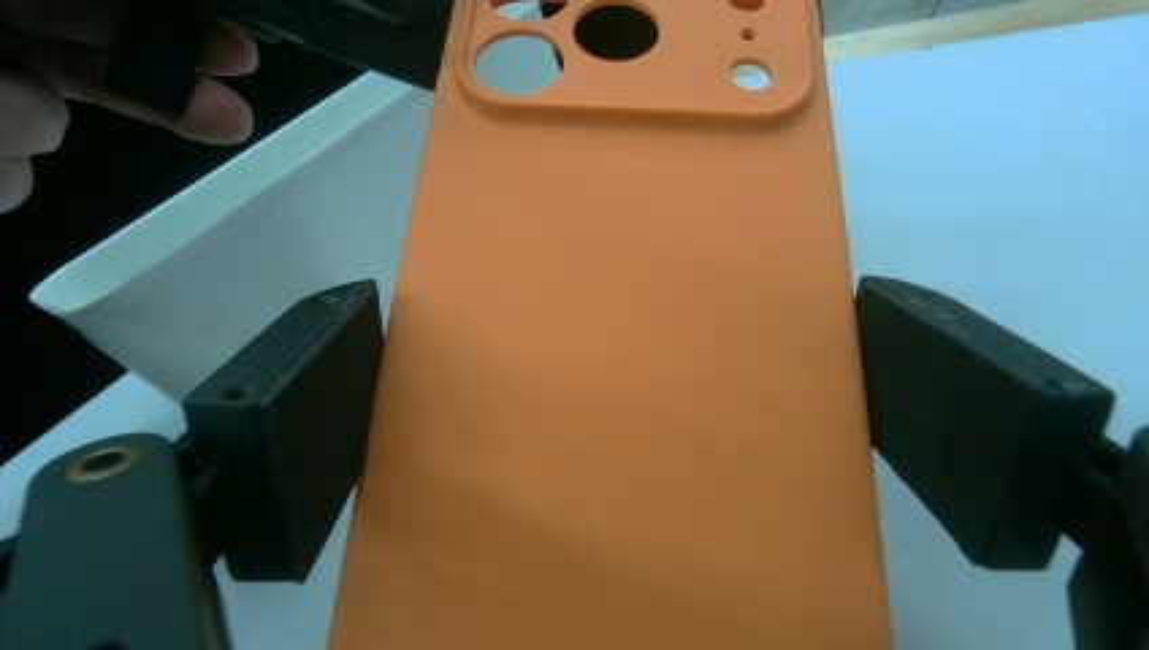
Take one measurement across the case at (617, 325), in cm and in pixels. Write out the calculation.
Real span ≈ 7.2 cm
Edges: (391, 325), (854, 325)
Span in the image = 854 - 391 = 463 px
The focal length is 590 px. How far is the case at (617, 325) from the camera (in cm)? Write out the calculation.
Depth = focal length × real span / span in the image = 590 × 7.2 / 463 = 9.2 cm
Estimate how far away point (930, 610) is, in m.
0.123
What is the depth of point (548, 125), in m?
0.104
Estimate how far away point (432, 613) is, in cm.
8.0
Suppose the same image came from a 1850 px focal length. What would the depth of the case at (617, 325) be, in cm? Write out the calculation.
Depth = focal length × real span / span in the image = 1850 × 7.2 / 463 = 28.8 cm
